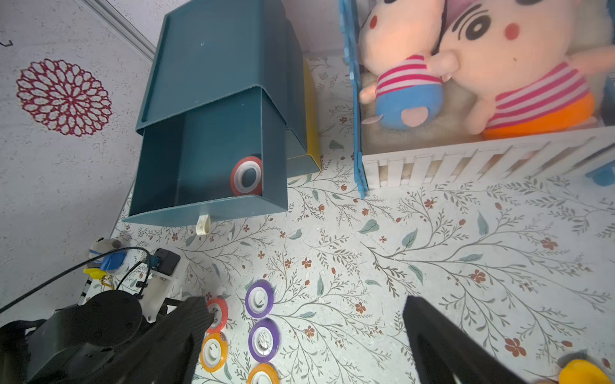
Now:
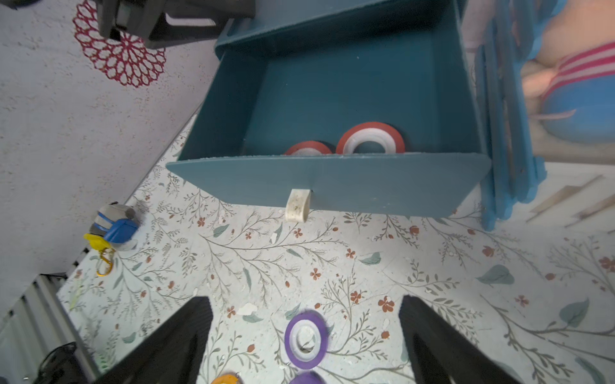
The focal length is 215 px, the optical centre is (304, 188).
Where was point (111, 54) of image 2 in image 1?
[60, 113]
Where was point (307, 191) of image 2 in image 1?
[206, 216]
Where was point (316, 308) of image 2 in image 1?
[264, 277]
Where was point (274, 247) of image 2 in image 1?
[231, 243]
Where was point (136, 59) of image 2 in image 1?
[83, 110]
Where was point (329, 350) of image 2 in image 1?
[274, 302]
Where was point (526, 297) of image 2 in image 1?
[385, 236]
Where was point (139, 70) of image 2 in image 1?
[89, 119]
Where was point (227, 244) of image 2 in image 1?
[197, 249]
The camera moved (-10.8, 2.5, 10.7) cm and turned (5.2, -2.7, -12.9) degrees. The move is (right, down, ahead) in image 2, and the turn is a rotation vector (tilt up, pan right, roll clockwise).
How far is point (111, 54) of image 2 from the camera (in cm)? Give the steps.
Same point in image 1: (60, 113)
Lens distortion: small, but non-square pixels can throw off triangulation
Depth by eye: about 48.6 cm
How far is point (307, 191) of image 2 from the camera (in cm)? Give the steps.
Same point in image 1: (206, 216)
Lens distortion: small
Corrected for the turn = (206, 216) rotated by (-5.2, 2.7, 12.9) degrees = (211, 214)
Disparity in x = 211 - 307 = -96 px
Pixels from centre = 211 - 304 = -93 px
Depth = (focal length * move right - pixels from centre * move ahead) / disparity = (215 * (-10.8) - (-93) * 10.7) / (-96) = (-2322 - (-995.1)) / (-96) = -1326.9 / (-96) = 13.8 cm
